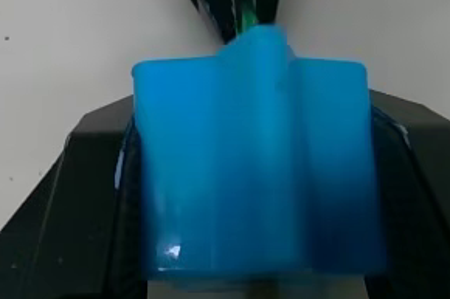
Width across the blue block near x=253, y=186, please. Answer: 29 millimeters
